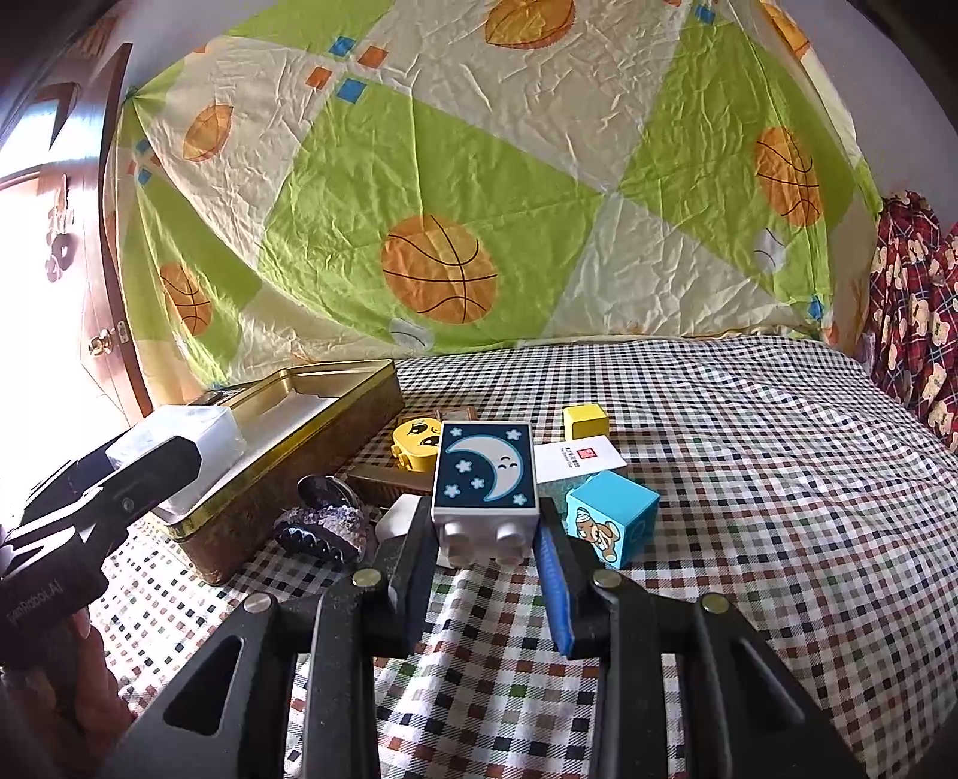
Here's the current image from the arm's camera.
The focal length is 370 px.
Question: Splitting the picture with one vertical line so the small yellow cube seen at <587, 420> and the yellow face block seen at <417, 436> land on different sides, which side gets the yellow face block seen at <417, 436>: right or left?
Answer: Left.

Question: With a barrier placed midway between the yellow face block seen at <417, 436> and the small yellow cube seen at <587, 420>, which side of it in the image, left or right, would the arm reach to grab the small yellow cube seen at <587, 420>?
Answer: Right.

